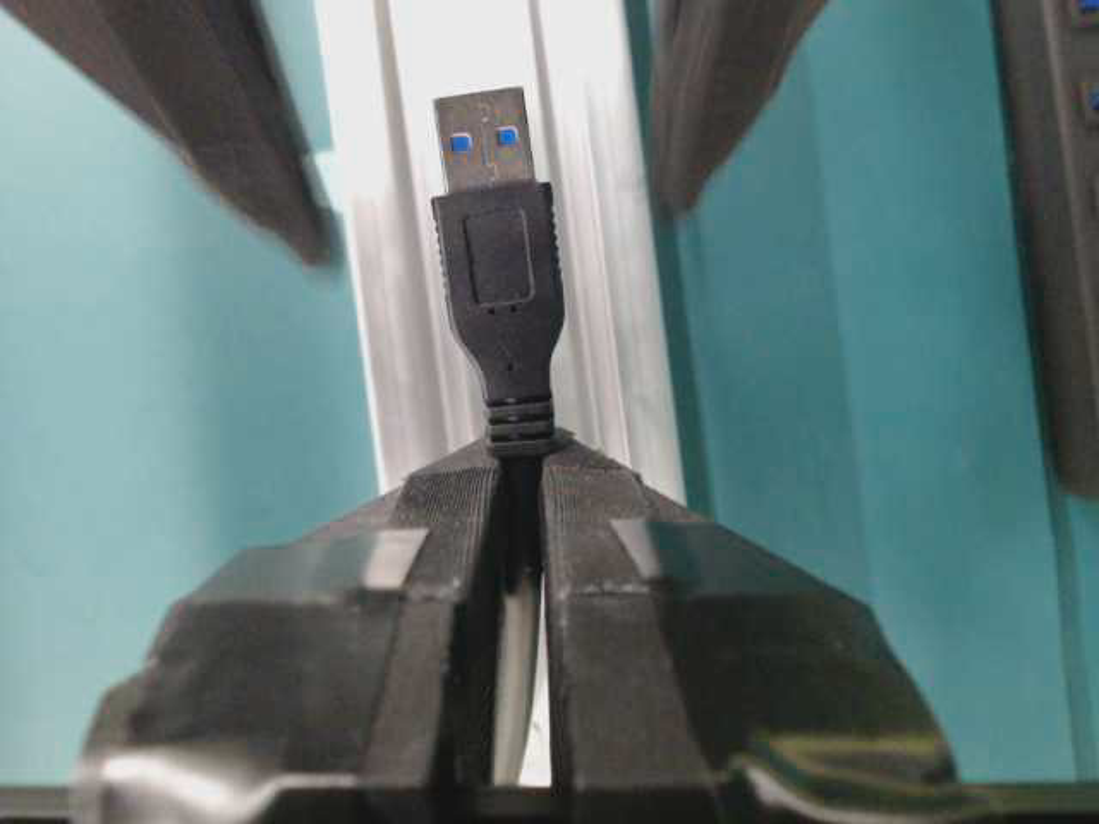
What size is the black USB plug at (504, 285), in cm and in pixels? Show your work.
Physical span ≈ 4.7 cm
Edges: (477, 93), (528, 453)
Apparent span = sqrt((528 - 477)^2 + (453 - 93)^2) = 364 px
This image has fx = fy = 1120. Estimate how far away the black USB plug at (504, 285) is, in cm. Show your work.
Depth = focal length * physical span / apparent span = 1120 * 4.7 / 364 = 14.5 cm
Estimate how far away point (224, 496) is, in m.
0.245
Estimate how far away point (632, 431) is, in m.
0.223
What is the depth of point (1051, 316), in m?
0.249
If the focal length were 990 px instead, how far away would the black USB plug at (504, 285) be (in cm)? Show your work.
Depth = focal length * physical span / apparent span = 990 * 4.7 / 364 = 12.8 cm
